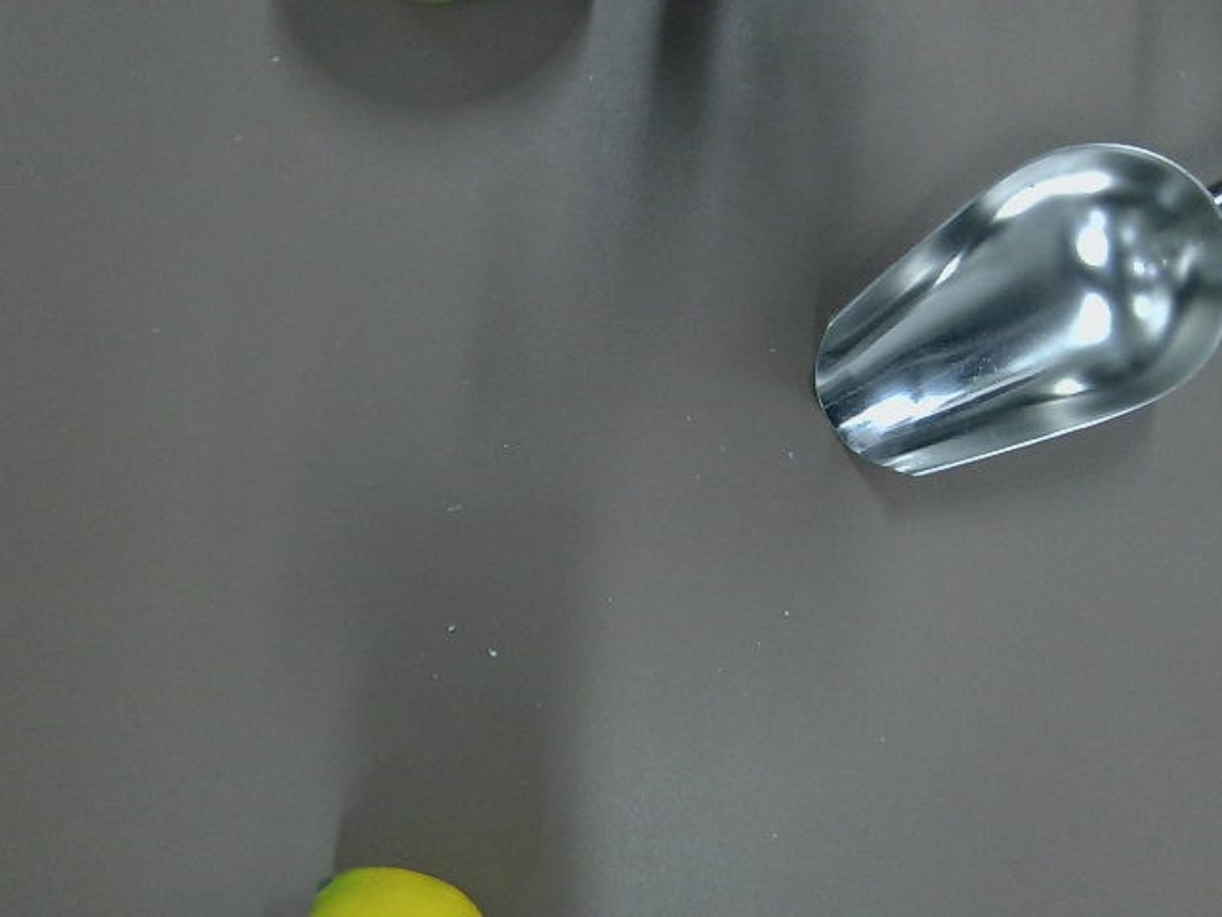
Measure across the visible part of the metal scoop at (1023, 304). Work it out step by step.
Real size ≈ 9.3 cm
Edges: (981, 195), (1072, 431)
Size in pixels = sqrt((1072 - 981)^2 + (431 - 195)^2) = 253 px
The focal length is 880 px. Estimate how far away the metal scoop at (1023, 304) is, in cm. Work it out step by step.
Depth = focal length * real size / size in pixels = 880 * 9.3 / 253 = 32.3 cm
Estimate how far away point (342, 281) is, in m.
0.364
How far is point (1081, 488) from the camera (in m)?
0.351
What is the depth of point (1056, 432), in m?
0.324
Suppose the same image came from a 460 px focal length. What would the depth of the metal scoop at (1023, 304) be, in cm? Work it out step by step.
Depth = focal length * real size / size in pixels = 460 * 9.3 / 253 = 16.9 cm
